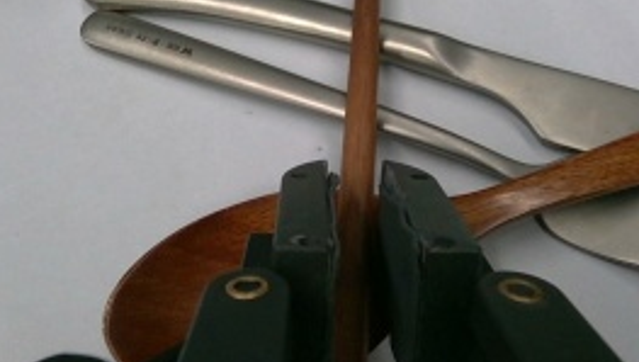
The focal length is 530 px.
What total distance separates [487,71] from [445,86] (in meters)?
0.011

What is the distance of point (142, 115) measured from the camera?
0.464 feet

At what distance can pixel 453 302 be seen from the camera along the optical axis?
69 millimetres

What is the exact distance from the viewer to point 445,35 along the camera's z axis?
0.144 m

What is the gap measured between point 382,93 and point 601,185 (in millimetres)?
55

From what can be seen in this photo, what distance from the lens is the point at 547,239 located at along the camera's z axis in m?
0.122

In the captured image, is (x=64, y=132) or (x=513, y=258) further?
(x=64, y=132)

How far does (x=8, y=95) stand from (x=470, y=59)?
12.9 centimetres

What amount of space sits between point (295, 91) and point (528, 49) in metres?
0.063

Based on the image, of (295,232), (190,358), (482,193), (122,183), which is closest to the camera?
(190,358)

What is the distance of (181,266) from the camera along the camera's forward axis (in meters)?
0.111

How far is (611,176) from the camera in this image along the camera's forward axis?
0.114 m

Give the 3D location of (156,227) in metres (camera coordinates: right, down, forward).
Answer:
(-0.040, 0.011, 0.129)

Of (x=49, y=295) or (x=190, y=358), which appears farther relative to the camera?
(x=49, y=295)

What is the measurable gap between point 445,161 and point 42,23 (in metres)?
0.126

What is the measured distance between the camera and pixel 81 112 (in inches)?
5.64

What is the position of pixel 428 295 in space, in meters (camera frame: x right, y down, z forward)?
(0.014, 0.015, 0.069)

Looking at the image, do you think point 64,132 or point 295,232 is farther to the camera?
point 64,132

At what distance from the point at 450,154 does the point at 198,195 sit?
0.062 meters

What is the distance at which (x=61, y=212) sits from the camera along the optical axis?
5.22 inches

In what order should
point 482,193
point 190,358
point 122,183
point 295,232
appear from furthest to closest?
1. point 122,183
2. point 482,193
3. point 295,232
4. point 190,358

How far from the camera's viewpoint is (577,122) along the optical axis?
5.03 inches

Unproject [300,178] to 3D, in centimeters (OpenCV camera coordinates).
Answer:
(-0.3, 0.0, 9.3)
